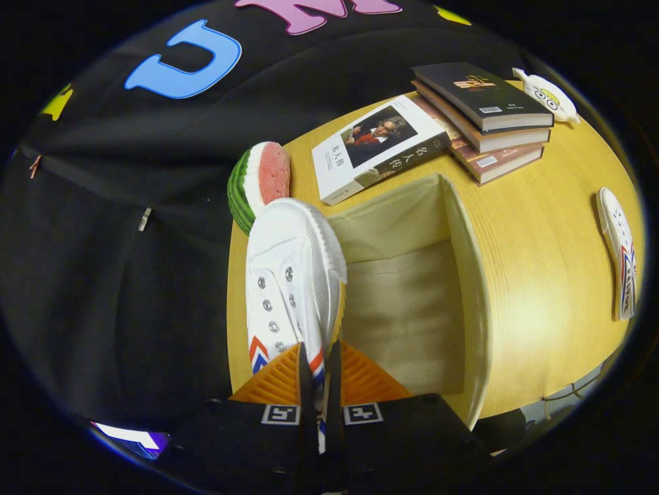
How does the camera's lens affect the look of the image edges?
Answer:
The wide fisheye-style lens bends the scene and leaves dark, curved edges around it.
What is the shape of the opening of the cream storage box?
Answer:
The opening of the box is roughly rectangular.
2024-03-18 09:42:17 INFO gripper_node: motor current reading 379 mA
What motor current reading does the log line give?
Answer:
The log line gives a motor current reading of 379 mA.
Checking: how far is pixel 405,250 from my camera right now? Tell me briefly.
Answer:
Roughly 0.317 m.
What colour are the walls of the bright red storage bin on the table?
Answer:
The bin isn't red; it's cream.
